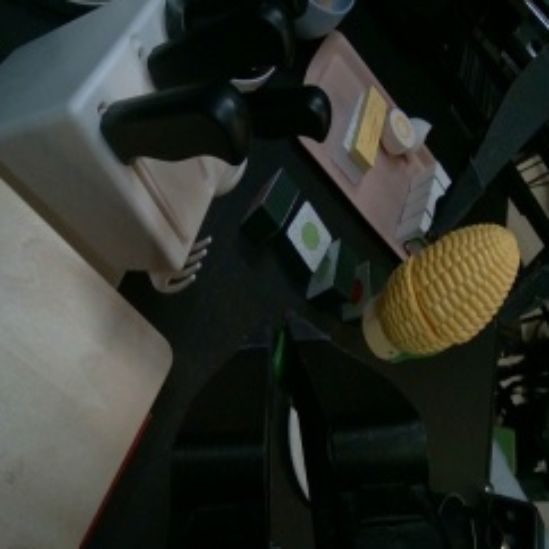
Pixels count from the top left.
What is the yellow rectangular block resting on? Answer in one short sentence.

The yellow block is on the pink tray.

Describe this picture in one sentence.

A dark gripper reaches over a black tabletop holding a white block with black-handled utensils, a pale wooden board, some small boxes, a pink tray and a yellow corn-shaped object.

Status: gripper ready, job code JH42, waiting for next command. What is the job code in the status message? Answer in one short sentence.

The job code is JH42.

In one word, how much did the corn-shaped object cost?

Unknown

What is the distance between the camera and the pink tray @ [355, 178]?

It's 36.8cm away.

